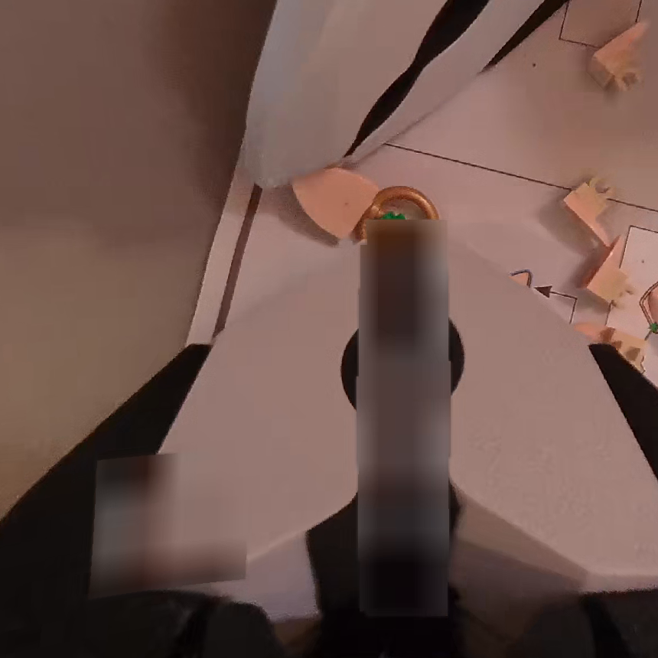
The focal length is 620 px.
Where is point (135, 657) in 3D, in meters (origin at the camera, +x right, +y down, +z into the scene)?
(-0.017, 0.030, 0.061)

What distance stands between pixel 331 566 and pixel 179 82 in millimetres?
128

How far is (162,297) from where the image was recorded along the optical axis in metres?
0.16

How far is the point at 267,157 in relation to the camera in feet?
0.43

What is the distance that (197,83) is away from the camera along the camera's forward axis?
156mm

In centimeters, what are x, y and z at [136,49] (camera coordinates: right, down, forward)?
(-4.7, -7.1, 15.8)

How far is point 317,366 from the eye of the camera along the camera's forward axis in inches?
3.60

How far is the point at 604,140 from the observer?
140mm

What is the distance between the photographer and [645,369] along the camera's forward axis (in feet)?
0.46

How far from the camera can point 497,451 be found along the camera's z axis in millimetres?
76

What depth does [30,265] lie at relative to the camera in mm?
164
